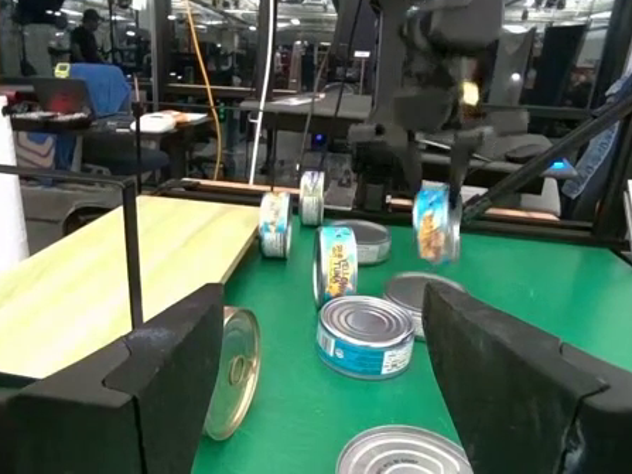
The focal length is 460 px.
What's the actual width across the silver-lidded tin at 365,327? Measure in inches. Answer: 3.0 in
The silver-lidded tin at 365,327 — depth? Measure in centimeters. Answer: 37.9 cm
